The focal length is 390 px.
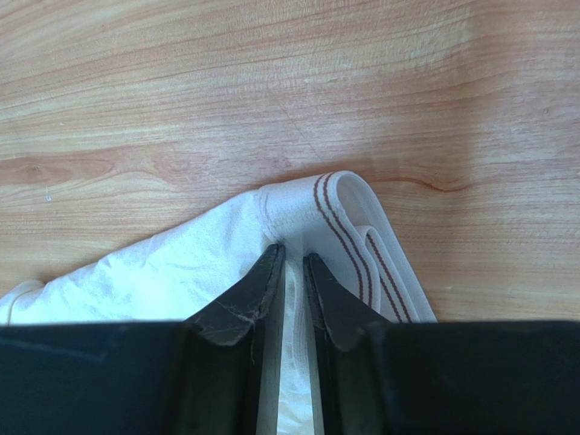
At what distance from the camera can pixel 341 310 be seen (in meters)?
0.09

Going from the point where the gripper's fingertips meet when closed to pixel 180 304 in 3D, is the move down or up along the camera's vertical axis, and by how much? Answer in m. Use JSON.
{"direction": "down", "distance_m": 0.025}

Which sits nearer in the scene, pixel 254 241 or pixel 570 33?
pixel 570 33

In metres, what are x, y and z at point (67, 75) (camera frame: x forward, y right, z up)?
(0.169, -0.096, 0.061)

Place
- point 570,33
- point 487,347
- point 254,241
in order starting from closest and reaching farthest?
point 487,347 → point 570,33 → point 254,241

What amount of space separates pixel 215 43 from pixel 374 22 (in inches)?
2.23

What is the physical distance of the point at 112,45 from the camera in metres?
0.16

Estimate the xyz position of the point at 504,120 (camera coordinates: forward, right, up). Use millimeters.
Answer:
(115, 65, 29)

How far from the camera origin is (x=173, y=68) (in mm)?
149

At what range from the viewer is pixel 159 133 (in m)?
0.16

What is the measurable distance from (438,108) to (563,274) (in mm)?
68

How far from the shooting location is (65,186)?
19.5 centimetres

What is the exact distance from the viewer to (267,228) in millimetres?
147

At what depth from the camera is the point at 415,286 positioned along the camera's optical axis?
14.2 centimetres

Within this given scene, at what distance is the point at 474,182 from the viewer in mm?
124

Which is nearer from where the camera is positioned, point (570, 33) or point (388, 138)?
point (570, 33)

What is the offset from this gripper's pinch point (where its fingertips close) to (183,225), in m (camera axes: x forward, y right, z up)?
(0.024, -0.050, 0.013)

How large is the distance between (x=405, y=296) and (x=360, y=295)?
17 mm

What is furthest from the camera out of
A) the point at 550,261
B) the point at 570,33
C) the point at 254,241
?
the point at 254,241

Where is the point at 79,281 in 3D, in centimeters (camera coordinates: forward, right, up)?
(21.2, -11.3, -3.4)

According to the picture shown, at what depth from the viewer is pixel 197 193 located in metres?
0.17

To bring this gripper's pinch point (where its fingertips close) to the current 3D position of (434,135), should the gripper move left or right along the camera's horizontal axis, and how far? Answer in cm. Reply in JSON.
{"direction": "right", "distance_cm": 4.3}

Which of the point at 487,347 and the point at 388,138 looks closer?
the point at 487,347

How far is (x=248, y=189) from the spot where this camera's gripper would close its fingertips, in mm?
35

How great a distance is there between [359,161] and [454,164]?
31 mm

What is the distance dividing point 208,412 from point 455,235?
0.359 ft

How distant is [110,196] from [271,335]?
126 millimetres
